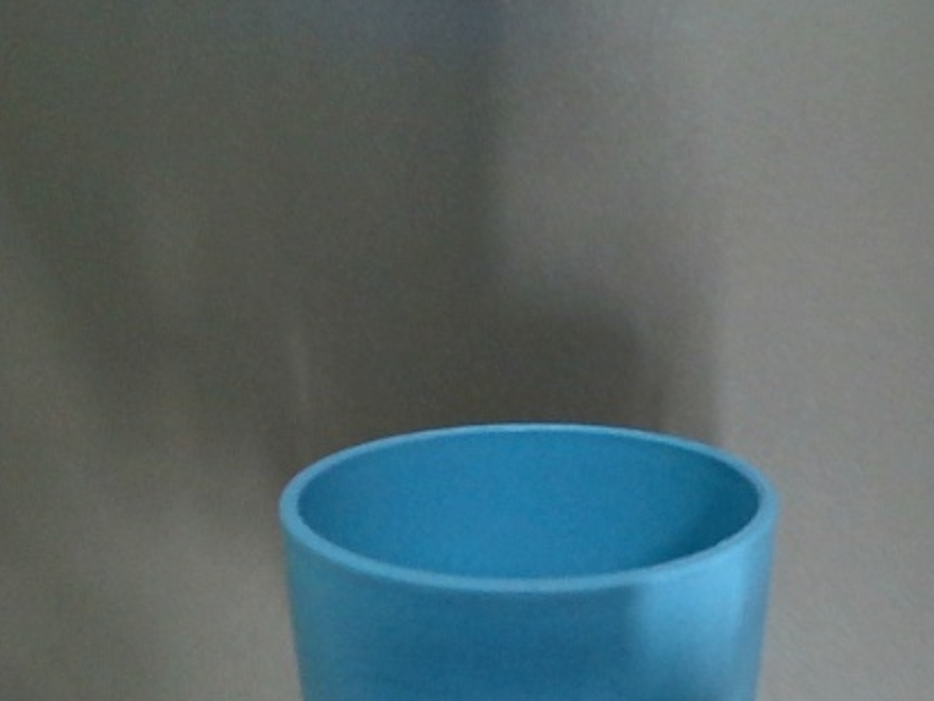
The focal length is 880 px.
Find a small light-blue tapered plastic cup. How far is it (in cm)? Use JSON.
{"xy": [530, 604], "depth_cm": 11.0}
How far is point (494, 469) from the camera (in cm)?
17.2
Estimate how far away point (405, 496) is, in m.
0.164
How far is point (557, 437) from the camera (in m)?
0.173
